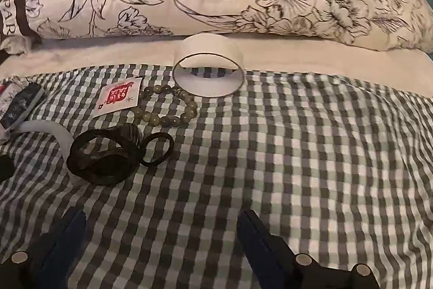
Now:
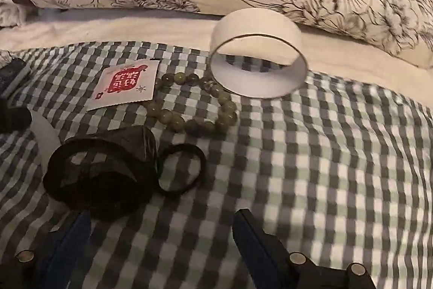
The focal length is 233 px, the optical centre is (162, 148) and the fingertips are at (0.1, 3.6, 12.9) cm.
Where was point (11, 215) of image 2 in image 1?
[40, 192]
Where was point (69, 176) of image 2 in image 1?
[84, 159]
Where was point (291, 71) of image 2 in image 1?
[235, 75]
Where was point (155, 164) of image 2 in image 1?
[140, 148]
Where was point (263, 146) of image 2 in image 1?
[215, 129]
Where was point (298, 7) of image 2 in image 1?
[249, 21]
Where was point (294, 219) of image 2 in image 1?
[237, 174]
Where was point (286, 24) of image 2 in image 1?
[224, 42]
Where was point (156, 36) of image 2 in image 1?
[140, 58]
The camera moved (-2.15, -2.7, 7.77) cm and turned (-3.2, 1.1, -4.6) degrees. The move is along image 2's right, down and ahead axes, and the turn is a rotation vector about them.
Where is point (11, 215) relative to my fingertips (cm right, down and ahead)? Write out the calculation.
Match in image 1: (40, 192)
Lens distortion: too large to triangulate
Depth by eye ≈ 14.7 cm
Right of the camera ≈ -11.7 cm
Down from the camera ≈ 5.2 cm
From the fingertips = (right, down, depth) - fingertips = (-11.7, 5.2, 14.7) - (0.1, 3.6, 12.9) = (-11.8, 1.6, 1.8) cm
Is that point where the fingertips would close? no
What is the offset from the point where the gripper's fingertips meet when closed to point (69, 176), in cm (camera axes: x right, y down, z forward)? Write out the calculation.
Match in image 1: (84, 159)
Lens distortion: small
Corrected for the turn = (84, 159) rotated by (3.2, -1.1, 4.6) degrees = (79, 140)
Disparity in y = 140 - 176 = -36 px
Pixels from centre = 140 - 148 = -8 px
Depth = (focal length × move down - pixels from centre × move ahead) / disparity = (233 × (-2.7) - (-8) × 7.77) / (-36) = (-629.1 - (-62.16)) / (-36) = -566.94 / (-36) = 15.7 cm
Right of the camera ≈ -6.7 cm
Down from the camera ≈ 2.1 cm
From the fingertips = (right, down, depth) - fingertips = (-6.7, 2.1, 15.7) - (0.1, 3.6, 12.9) = (-6.8, -1.5, 2.8) cm
Is that point where the fingertips would close? no
